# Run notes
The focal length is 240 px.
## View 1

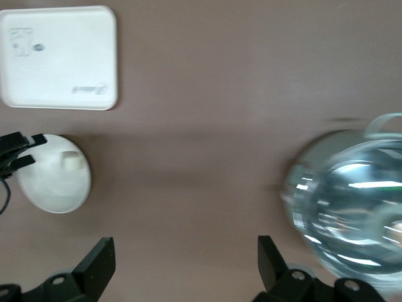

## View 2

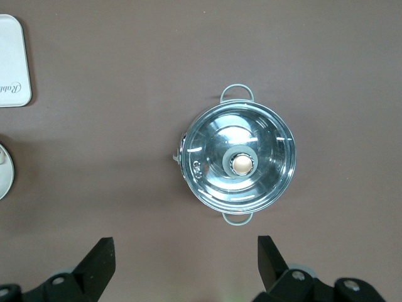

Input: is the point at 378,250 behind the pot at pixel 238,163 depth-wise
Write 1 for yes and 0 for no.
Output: 1
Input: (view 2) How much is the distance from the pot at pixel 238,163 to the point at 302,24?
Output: 402 millimetres.
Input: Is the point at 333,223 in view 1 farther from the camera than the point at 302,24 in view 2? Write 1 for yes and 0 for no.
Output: 0
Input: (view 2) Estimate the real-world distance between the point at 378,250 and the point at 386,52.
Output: 532 millimetres.
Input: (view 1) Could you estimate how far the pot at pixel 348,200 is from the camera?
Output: 439 millimetres.
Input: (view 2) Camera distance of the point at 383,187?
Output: 651 millimetres.
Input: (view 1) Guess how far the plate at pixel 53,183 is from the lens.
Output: 615 millimetres.
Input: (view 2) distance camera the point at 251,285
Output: 695 millimetres.
